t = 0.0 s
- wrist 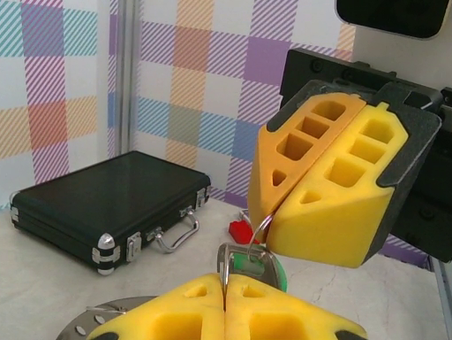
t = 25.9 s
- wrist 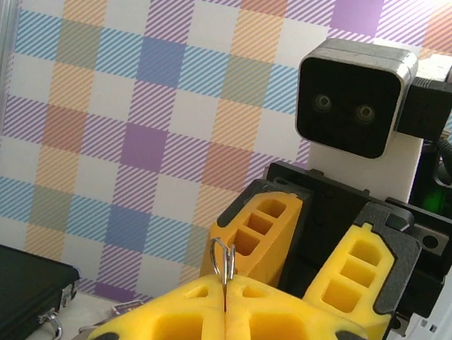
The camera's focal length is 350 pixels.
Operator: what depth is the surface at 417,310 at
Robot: 15.6 centimetres
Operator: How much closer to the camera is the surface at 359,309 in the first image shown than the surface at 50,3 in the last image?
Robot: 19.2 centimetres
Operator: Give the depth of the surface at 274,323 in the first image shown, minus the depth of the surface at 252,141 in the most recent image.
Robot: -62.3 centimetres
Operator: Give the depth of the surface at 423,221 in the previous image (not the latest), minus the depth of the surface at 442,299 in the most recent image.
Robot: -24.5 centimetres
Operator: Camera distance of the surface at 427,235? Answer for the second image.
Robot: 15.5 centimetres
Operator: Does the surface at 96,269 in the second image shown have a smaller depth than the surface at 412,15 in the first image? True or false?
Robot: false
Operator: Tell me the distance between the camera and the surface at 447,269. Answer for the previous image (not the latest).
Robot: 62.4 centimetres
